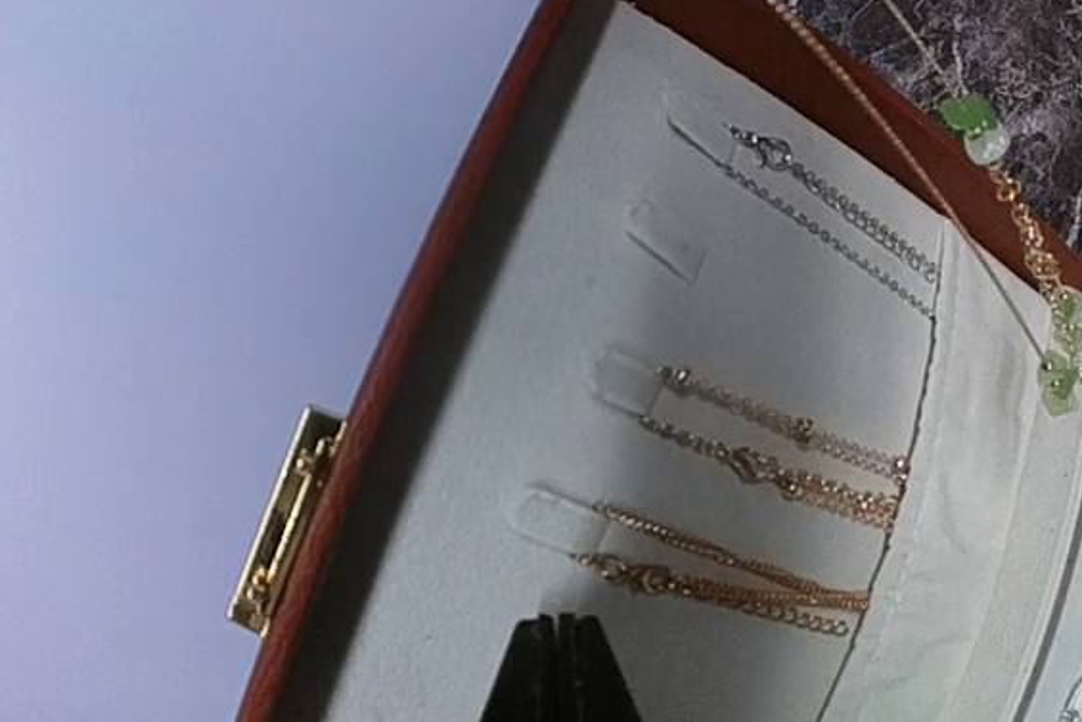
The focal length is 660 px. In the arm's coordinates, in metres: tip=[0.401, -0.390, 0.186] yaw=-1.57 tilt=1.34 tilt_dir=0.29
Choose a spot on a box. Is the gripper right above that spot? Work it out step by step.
Box: at (602, 249)
Spot straight below the gripper: (560, 643)
Offset right in the picture ≈ 0.028 m
Offset up in the picture ≈ 0.056 m
Picture right, in the arm's axes = (cos(yaw), sin(yaw)) = (cos(-1.57), sin(-1.57)) = (0.001, -1.000)
Picture up, in the arm's axes = (-sin(yaw), cos(yaw)) = (1.000, 0.001)
Move = offset right × picture right + offset up × picture up = 0.028 × (0.001, -1.000) + 0.056 × (1.000, 0.001) = (0.056, -0.028) m
Target = tip + move = (0.401, -0.390) + (0.056, -0.028) = (0.457, -0.418) m
Length of the move = √(0.056² + (-0.028)²) = 0.063 m
Lined up (within 0.02 m)? 0.063 ≥ 0.02, so no
